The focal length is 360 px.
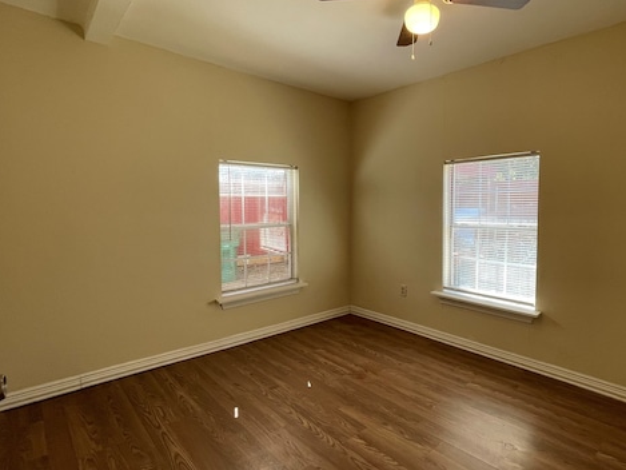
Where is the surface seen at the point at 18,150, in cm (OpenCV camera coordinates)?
(-187, -55, 258)

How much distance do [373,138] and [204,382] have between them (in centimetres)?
293

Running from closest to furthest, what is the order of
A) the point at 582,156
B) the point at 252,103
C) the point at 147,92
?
the point at 582,156
the point at 147,92
the point at 252,103

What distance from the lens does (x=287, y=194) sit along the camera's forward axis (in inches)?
157

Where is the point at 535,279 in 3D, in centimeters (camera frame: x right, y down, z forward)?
(180, 36, 274)

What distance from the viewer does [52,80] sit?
2672 mm

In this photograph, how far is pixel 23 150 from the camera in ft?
8.53

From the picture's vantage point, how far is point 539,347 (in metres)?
2.72

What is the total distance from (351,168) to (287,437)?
9.94 ft

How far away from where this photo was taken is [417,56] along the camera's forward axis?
2.94 m

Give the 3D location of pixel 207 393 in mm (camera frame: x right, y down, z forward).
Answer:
(-727, 1124, 2692)

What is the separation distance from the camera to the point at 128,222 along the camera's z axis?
3.00 meters

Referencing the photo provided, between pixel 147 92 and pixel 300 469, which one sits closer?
pixel 300 469

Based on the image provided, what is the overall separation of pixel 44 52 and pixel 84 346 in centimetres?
203

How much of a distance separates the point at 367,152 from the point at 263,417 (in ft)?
9.55

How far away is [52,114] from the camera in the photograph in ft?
8.80

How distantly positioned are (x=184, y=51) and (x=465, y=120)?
96.6 inches

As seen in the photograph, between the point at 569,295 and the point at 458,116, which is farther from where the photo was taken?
the point at 458,116

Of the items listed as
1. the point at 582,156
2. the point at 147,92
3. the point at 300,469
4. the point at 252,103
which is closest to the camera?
the point at 300,469

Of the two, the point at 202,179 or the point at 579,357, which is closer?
the point at 579,357

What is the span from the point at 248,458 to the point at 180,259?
178 centimetres

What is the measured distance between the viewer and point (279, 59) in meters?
3.15

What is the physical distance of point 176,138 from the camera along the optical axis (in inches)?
125
